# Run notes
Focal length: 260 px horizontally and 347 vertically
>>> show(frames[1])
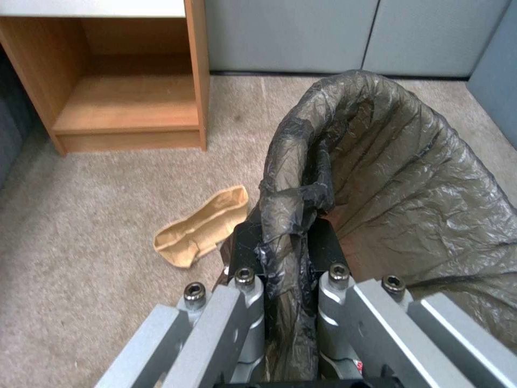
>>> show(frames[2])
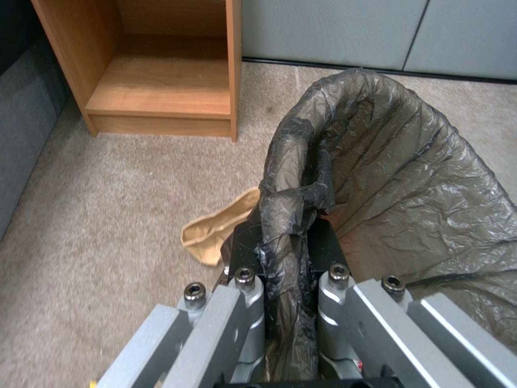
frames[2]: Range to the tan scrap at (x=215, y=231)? Roughly 52.6 centimeters.
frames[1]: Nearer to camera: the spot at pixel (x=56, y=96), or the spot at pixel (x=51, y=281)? The spot at pixel (x=51, y=281).
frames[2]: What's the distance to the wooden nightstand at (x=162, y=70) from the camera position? Roughly 75.4 centimeters.
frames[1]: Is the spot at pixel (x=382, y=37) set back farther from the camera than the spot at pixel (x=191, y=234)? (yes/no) Yes.
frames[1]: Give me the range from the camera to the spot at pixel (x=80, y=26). Roughly 80.0 centimeters.
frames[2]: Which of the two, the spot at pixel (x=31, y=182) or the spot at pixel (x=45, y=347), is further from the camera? The spot at pixel (x=31, y=182).
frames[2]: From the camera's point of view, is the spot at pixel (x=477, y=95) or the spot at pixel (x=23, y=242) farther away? The spot at pixel (x=477, y=95).
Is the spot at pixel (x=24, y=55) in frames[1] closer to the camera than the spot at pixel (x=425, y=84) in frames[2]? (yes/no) Yes.
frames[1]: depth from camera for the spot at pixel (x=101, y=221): Roughly 61.0 centimeters.
